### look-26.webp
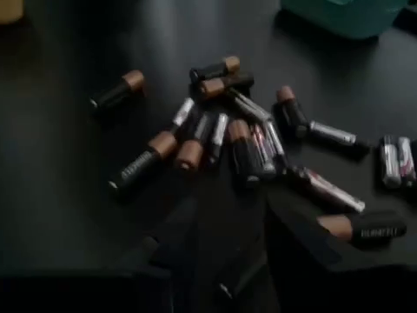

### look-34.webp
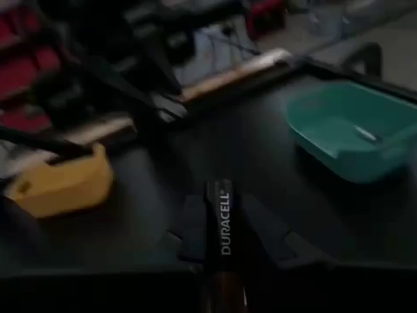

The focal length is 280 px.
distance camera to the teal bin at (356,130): 41 cm
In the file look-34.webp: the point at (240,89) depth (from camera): 62 cm
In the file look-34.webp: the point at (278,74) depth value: 62 cm
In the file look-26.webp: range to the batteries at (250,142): 18 cm
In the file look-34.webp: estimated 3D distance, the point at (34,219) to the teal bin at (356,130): 53 cm
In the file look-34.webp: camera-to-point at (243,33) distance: 347 cm
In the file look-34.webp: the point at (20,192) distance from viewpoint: 45 cm
